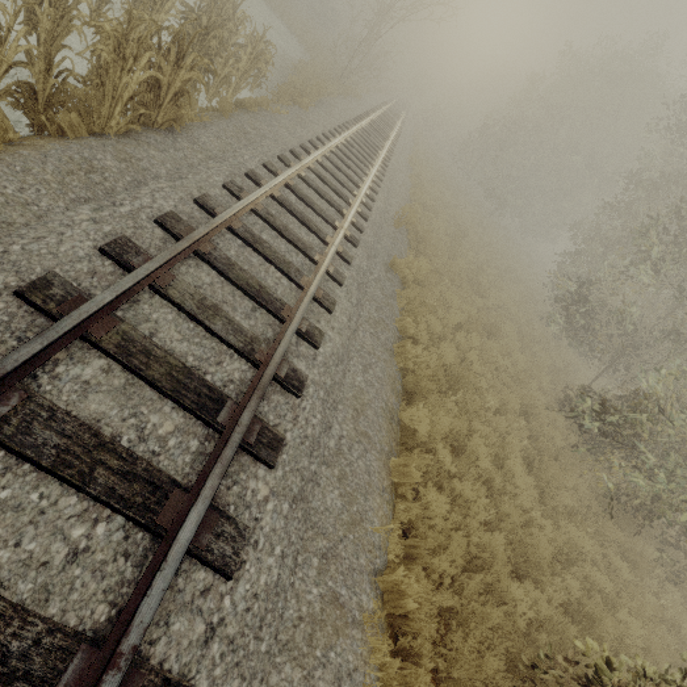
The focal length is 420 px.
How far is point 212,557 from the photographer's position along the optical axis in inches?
117

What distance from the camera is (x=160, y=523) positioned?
288cm

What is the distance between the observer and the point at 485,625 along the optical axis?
15.7ft

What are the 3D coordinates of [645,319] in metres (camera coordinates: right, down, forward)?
(9.39, -0.76, 13.01)

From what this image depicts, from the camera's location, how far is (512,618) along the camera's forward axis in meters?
5.44

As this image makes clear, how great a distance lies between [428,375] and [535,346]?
9.21 meters

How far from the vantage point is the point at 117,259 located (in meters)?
4.08

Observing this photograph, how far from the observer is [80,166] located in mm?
4861

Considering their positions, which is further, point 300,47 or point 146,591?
point 300,47

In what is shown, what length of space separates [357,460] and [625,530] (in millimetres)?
8540

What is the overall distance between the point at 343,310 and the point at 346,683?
15.2 feet

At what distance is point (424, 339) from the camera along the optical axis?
29.7 ft

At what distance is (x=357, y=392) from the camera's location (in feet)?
19.1

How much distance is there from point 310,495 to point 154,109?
6614 millimetres

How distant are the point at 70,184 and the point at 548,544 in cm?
811

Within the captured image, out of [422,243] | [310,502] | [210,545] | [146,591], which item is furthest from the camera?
[422,243]

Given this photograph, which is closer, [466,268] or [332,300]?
[332,300]

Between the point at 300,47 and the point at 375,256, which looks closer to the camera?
the point at 375,256

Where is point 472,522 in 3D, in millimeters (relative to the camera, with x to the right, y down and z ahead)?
(1794, 2475, 5945)

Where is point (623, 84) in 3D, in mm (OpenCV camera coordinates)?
(17410, -16144, 25479)

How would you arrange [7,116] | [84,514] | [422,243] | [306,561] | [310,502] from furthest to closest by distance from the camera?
[422,243] → [7,116] → [310,502] → [306,561] → [84,514]

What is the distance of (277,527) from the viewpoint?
3.55 metres

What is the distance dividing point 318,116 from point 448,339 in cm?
1038
